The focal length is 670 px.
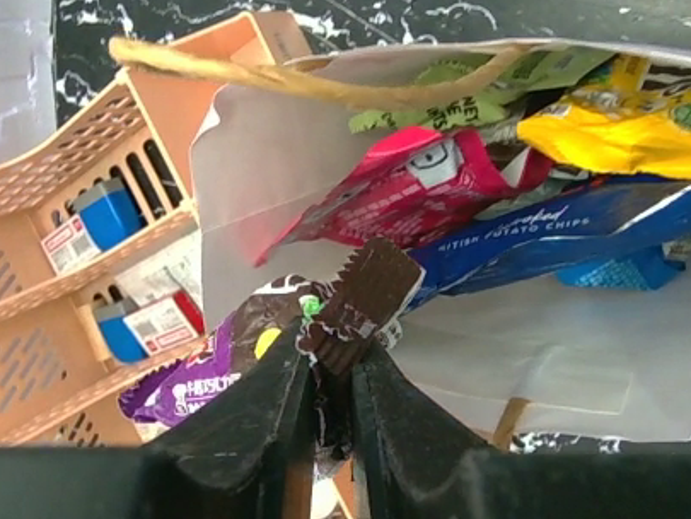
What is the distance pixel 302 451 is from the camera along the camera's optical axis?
0.106m

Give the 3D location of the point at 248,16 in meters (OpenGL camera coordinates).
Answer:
(-0.054, 0.136, -0.372)

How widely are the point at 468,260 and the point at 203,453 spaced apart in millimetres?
138

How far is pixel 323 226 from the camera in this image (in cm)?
23.3

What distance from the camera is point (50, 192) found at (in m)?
0.548

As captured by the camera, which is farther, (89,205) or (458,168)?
(89,205)

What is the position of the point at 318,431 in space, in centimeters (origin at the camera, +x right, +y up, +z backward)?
(-0.5, -3.2, -12.6)

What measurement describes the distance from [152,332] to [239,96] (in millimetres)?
355

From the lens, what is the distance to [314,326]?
0.123 meters

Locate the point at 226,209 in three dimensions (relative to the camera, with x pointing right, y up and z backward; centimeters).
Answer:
(-4.0, 1.7, -22.2)

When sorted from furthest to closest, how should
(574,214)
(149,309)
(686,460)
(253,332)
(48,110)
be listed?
(48,110) > (149,309) > (574,214) > (253,332) > (686,460)

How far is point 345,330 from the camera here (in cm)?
12.5

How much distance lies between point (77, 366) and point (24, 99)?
225 mm

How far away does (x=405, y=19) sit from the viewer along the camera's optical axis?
370mm

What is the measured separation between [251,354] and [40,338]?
1.493 feet

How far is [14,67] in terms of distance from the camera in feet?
1.716

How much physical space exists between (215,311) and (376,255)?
0.109 m

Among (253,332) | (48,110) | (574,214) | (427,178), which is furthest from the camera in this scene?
(48,110)

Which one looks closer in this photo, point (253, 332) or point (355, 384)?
point (355, 384)

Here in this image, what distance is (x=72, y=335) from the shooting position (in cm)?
56.8

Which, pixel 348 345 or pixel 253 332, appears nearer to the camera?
pixel 348 345

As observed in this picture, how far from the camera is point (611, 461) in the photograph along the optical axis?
34mm
